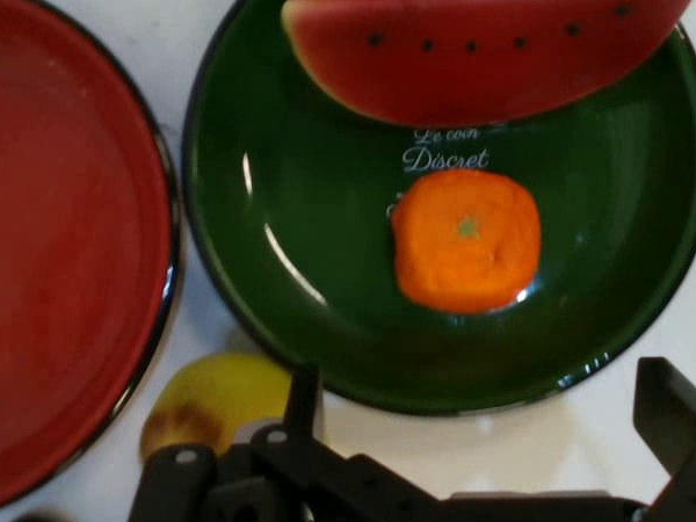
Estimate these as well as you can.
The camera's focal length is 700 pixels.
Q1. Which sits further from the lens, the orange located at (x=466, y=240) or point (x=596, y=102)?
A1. point (x=596, y=102)

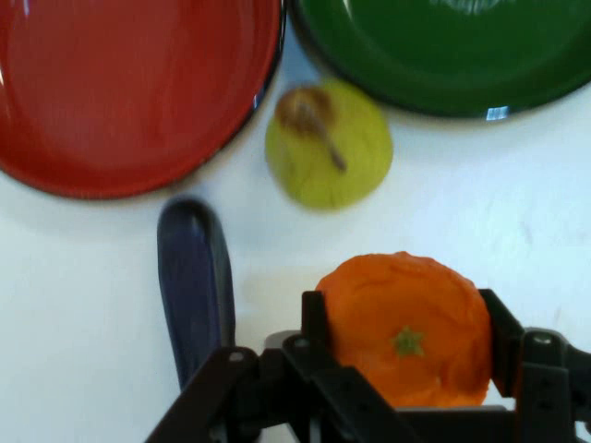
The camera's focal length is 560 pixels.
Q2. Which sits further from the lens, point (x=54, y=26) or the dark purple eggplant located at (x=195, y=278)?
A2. point (x=54, y=26)

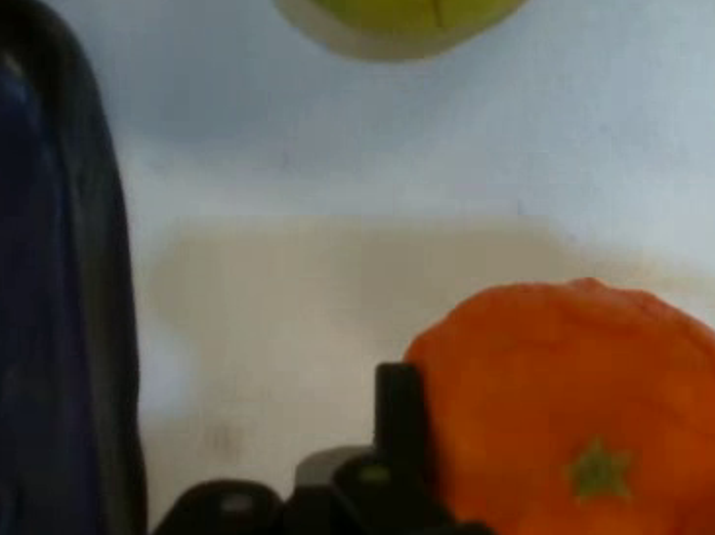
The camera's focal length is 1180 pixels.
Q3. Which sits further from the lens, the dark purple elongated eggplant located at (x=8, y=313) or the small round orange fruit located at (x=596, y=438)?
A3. dark purple elongated eggplant

